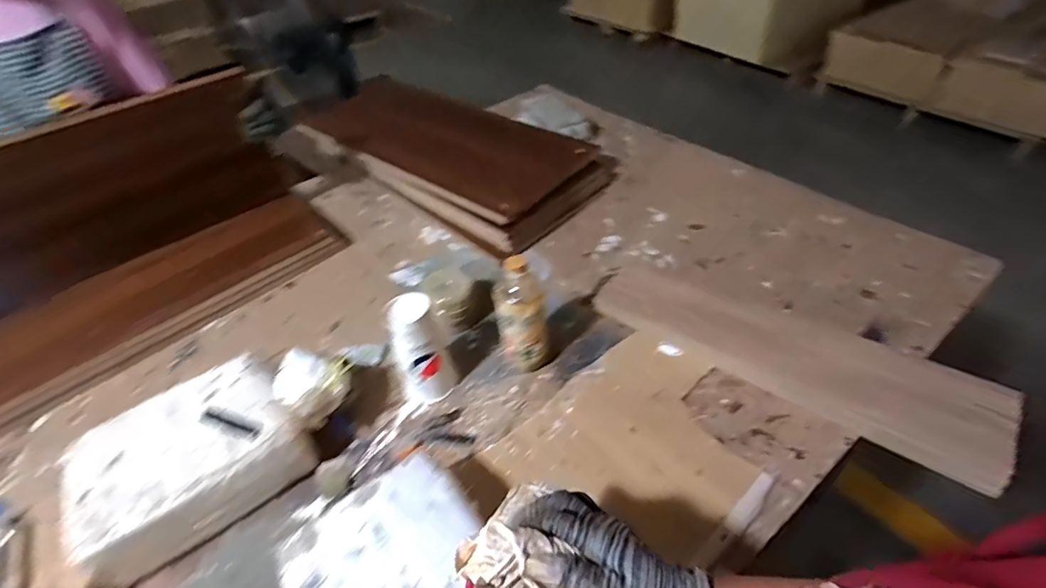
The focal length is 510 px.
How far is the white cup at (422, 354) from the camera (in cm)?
76.4
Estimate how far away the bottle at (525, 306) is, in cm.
77.7
